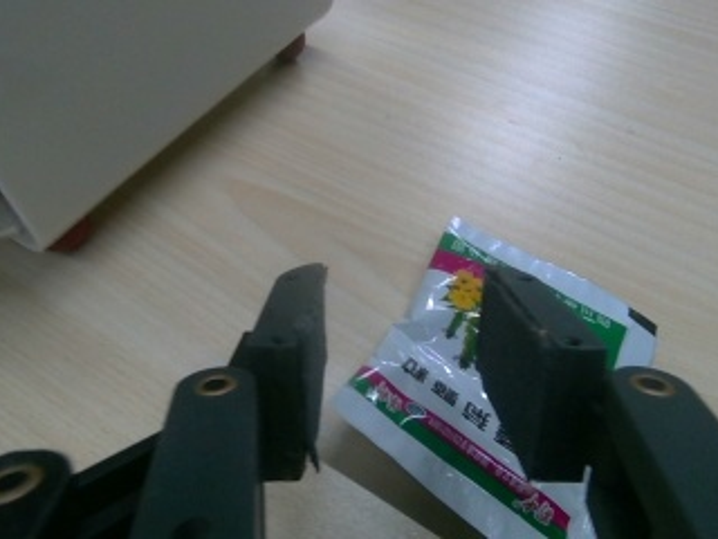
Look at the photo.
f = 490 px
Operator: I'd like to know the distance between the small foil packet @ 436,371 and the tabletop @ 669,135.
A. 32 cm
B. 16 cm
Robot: B. 16 cm
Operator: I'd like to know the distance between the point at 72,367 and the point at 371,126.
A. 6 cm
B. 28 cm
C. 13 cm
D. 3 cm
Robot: C. 13 cm
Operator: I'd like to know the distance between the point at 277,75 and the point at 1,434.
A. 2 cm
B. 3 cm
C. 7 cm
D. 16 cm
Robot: D. 16 cm
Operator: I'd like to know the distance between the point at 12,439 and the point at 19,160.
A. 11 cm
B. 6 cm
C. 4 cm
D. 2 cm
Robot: B. 6 cm
